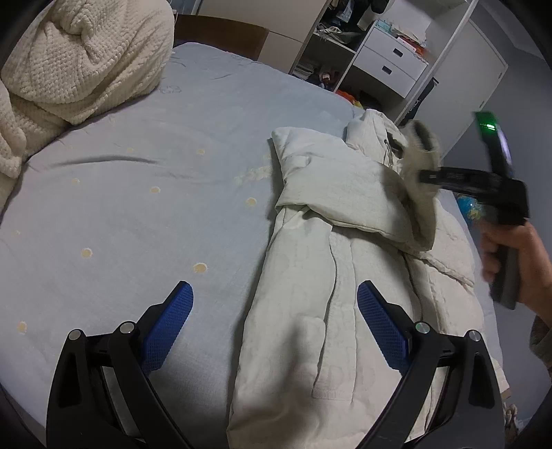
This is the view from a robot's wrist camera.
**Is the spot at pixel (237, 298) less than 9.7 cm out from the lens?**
No.

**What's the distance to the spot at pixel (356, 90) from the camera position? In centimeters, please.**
Roughly 164.2 cm.

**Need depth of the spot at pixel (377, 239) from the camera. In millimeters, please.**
Estimated at 285 mm.

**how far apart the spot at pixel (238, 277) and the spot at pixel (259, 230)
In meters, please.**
Just about 0.066 m.

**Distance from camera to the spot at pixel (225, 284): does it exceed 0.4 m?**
No.

